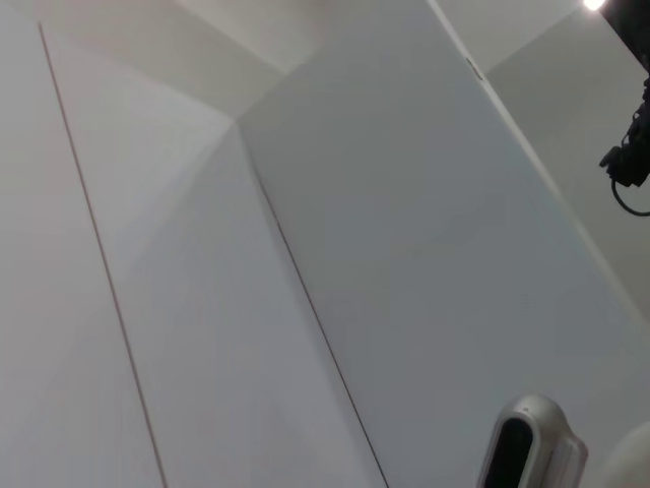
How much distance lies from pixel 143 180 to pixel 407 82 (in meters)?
0.422

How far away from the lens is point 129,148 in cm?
79.3

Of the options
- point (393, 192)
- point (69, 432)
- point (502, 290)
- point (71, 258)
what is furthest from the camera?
point (393, 192)

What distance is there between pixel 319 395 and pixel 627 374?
0.371 metres

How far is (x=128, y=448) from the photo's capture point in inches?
21.03

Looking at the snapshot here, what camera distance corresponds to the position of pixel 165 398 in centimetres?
60.0

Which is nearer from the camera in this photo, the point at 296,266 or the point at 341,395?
the point at 341,395

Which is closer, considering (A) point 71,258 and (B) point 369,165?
(A) point 71,258

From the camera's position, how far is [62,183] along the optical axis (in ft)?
2.147

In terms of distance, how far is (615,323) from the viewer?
721 millimetres

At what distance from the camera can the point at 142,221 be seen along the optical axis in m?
0.728

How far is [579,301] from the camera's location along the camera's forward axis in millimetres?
746

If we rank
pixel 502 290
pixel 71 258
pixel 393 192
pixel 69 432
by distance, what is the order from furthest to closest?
pixel 393 192 → pixel 502 290 → pixel 71 258 → pixel 69 432

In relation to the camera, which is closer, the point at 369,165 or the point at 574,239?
the point at 574,239

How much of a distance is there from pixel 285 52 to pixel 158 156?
1.135 m

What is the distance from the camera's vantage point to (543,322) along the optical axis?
763 mm

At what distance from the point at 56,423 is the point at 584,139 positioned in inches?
72.61

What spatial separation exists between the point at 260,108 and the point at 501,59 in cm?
133.3

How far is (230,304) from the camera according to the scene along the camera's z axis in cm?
77.5

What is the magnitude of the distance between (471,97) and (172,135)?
43.2cm

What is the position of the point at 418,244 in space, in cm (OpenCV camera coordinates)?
(14.2, -0.3, 87.4)

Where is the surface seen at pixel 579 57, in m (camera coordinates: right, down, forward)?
(0.837, -0.608, 2.004)

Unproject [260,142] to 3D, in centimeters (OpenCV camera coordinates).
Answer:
(-10.1, -18.2, 108.2)
